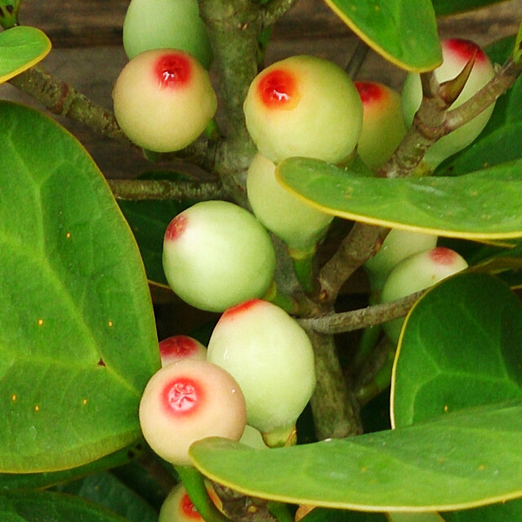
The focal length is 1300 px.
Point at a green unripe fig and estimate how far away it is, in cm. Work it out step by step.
Location: (266, 363)
Edges: (243, 303), (289, 434)
Apparent size = sqrt((289 - 243)^2 + (434 - 303)^2) = 139 px
Physical size ≈ 1.3 cm
Distance from the camera = focal length * physical size / apparent size = 1300 * 1.3 / 139 = 12.2 cm
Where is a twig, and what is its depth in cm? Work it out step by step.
Location: (361, 316)
Edges: (304, 327), (421, 295)
Apparent size = sqrt((421 - 304)^2 + (327 - 295)^2) = 121 px
Physical size ≈ 1.2 cm
Distance from the camera = focal length * physical size / apparent size = 1300 * 1.2 / 121 = 12.9 cm
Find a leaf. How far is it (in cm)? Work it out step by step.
Location: (113, 498)
Edges: (64, 484), (158, 519)
Apparent size = sqrt((158 - 64)^2 + (519 - 484)^2) = 100 px
Physical size ≈ 1.2 cm
Distance from the camera = focal length * physical size / apparent size = 1300 * 1.2 / 100 = 15.6 cm
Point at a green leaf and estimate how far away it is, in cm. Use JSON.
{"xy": [46, 521], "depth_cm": 12.6}
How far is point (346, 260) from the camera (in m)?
0.130
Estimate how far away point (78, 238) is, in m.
0.122
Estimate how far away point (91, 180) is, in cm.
12.0
